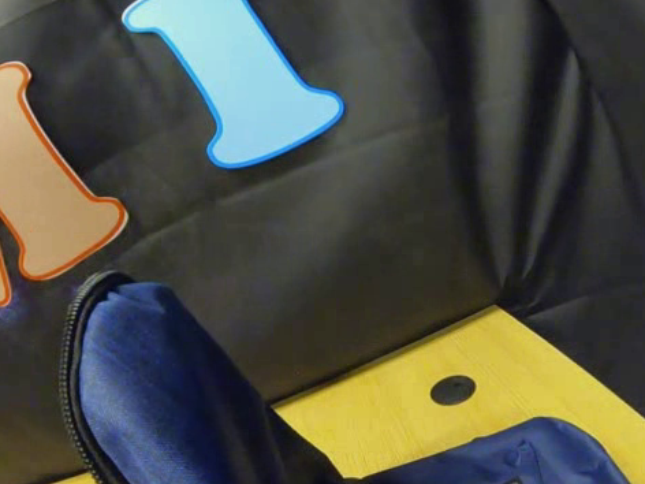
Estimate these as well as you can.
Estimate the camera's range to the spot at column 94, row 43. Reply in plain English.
It's 14.8 in away.
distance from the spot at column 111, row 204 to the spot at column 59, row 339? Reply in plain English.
approx 7.7 in
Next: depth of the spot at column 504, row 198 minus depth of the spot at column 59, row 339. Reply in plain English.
Around 3.4 in deeper.
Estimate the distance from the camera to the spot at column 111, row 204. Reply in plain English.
Somewhere near 16.3 in.
